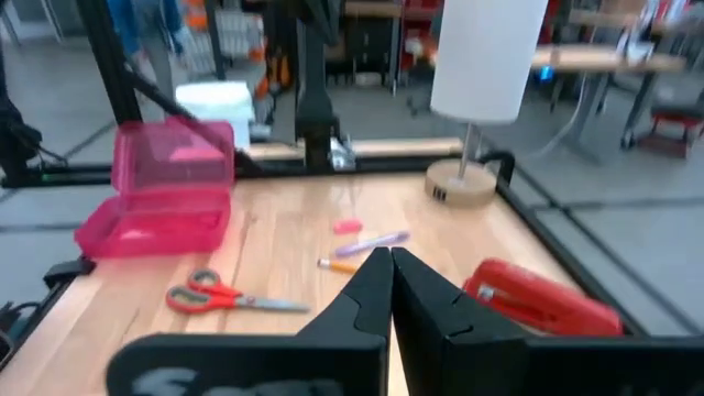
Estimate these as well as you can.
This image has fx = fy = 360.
Would moving the gripper leftward in the image take it from the orange pencil seen at (336, 265) toward the red-handled scissors seen at (199, 297)? Return JSON.
Answer:
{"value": "yes"}
To slide the red-handled scissors seen at (199, 297) to the horizontal centre of the photo, which way should it move, left or right? Return JSON.
Answer:
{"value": "right"}
